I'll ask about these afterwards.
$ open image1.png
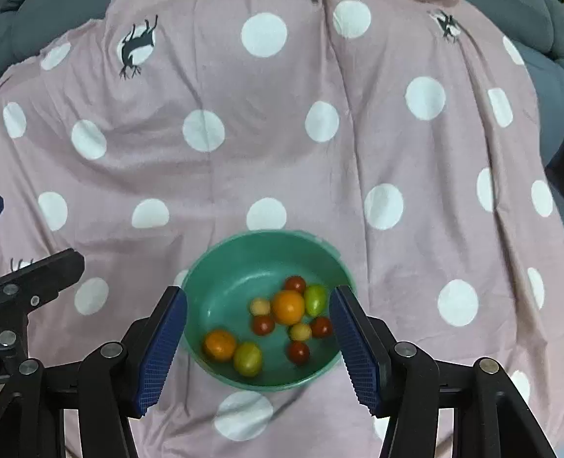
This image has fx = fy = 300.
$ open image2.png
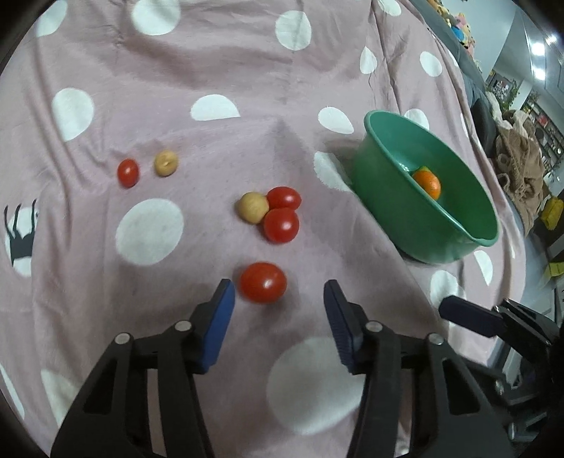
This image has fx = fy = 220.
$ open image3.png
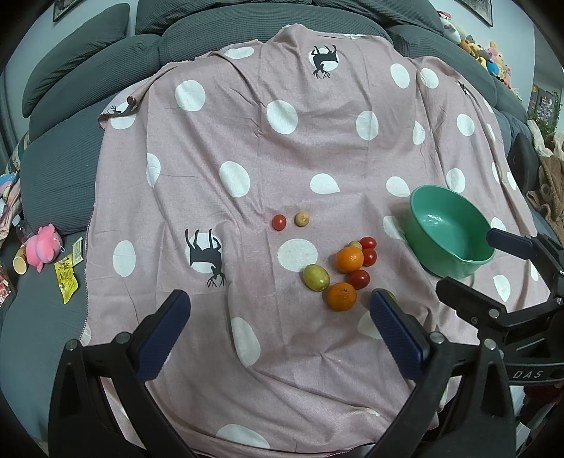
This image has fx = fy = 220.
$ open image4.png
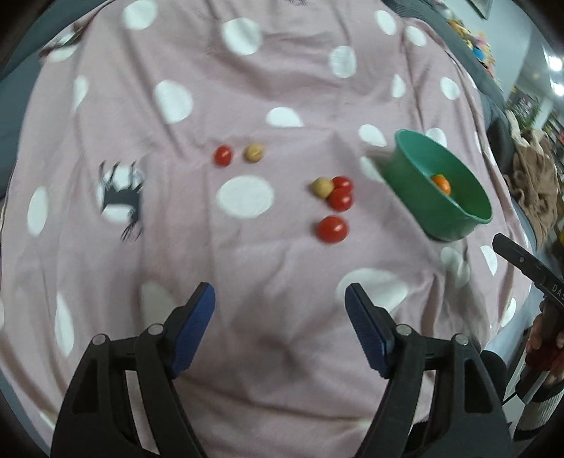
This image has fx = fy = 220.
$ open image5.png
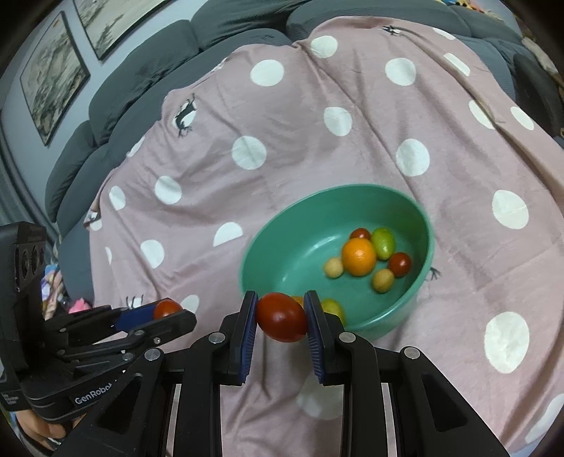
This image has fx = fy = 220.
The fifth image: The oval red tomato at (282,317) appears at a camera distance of 104 millimetres.
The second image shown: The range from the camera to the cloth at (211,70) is 218 millimetres.
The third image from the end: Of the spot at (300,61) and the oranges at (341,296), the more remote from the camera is the spot at (300,61).
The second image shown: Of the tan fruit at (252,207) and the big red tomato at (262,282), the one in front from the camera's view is the big red tomato.
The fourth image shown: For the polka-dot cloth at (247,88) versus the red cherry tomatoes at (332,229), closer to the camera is the red cherry tomatoes.
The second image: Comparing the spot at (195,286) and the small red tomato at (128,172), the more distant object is the small red tomato at (128,172).
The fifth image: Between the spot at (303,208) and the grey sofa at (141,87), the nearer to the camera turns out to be the spot at (303,208).
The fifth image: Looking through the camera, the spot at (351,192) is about 268 millimetres away.
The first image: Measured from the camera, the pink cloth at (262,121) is 457 millimetres away.
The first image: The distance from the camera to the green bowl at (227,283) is 409 millimetres.
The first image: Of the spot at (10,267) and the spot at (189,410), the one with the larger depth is the spot at (10,267).
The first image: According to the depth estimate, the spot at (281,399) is 320 millimetres from the camera.
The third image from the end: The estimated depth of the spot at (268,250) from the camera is 379 millimetres.
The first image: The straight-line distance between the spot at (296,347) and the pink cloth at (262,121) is 336 millimetres.
